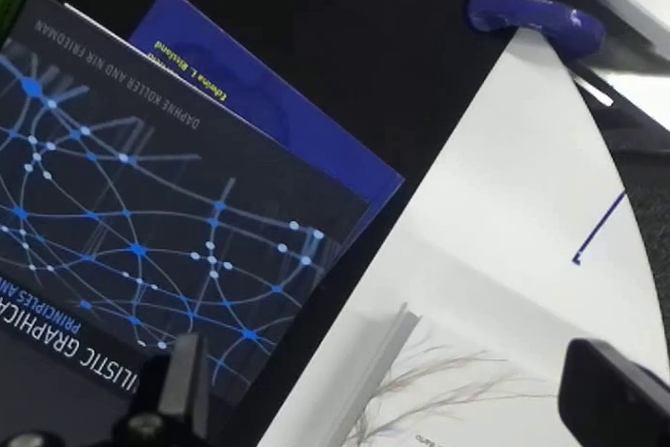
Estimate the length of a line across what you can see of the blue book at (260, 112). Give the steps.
Real span ≈ 18.4 cm
Edge pixels: (144, 16), (378, 211)
Span in the image = sqrt((378 - 144)^2 + (211 - 16)^2) = 305 px
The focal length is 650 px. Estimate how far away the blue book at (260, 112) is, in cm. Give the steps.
Distance = focal length * real span / span in the image = 650 * 18.4 / 305 = 39.2 cm
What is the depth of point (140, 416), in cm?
11.8
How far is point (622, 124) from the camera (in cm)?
91.7
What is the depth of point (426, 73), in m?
0.43
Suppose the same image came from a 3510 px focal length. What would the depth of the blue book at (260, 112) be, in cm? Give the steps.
Distance = focal length * real span / span in the image = 3510 * 18.4 / 305 = 211.8 cm
